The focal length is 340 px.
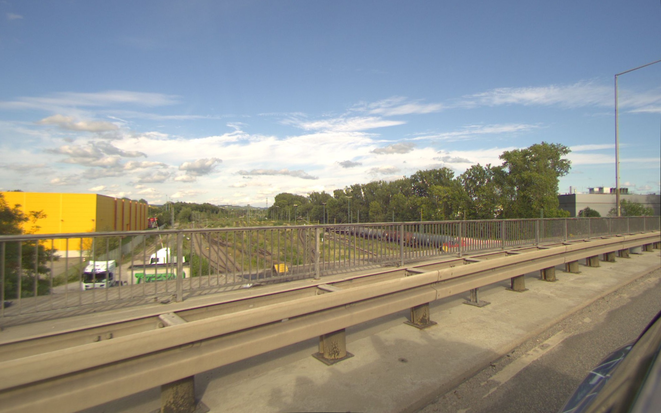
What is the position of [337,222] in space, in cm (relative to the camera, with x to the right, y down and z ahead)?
(22, 38, 663)

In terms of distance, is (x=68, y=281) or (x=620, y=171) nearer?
(x=620, y=171)

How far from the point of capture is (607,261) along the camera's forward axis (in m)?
8.50

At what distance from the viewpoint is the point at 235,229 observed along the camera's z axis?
537 cm

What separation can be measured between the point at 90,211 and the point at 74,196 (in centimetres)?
428

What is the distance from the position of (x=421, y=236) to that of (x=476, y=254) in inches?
104

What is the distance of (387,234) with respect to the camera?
7.63 meters

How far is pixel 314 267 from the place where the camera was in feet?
205

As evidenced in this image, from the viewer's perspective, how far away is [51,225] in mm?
73673

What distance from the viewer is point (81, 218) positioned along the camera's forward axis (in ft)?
248

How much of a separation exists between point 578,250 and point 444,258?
9.83ft

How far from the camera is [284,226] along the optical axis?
19.3 ft

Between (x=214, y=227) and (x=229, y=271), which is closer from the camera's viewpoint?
(x=214, y=227)

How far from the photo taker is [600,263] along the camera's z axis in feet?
25.9

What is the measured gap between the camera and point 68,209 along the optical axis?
74766mm

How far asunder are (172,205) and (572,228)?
3428cm

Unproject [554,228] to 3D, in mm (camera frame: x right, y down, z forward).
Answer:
(8778, 936, 13145)

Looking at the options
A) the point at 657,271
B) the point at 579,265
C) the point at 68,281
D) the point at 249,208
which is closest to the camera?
the point at 579,265

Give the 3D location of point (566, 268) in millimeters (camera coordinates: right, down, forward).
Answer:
(5258, 1388, 7462)

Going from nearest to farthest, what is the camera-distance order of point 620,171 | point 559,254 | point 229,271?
1. point 559,254
2. point 620,171
3. point 229,271

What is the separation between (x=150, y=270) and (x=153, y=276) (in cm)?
71

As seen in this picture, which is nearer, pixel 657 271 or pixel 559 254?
pixel 559 254

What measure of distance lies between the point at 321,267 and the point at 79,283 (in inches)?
1420
